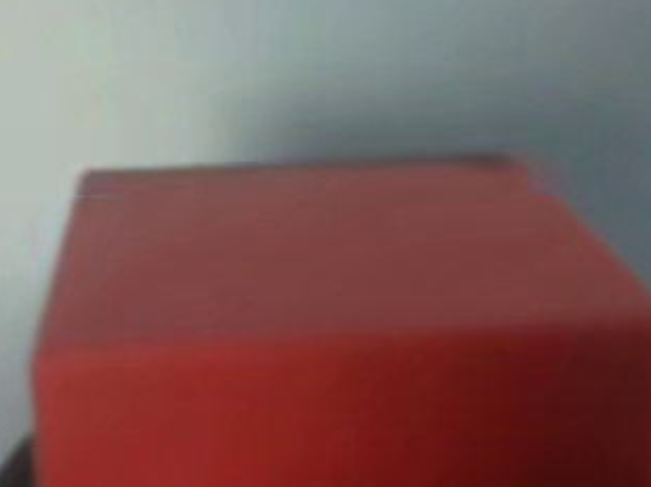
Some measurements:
<question>Check which of the red cube at (x=347, y=425) and pixel (x=30, y=80) is farther from the camera.</question>
<answer>pixel (x=30, y=80)</answer>
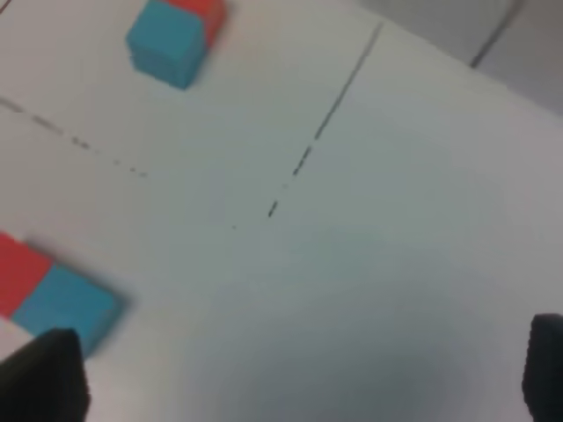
<question>Check which of the cyan block at (x=66, y=304) and the template at (x=166, y=40) is farther from the camera.</question>
<answer>template</answer>
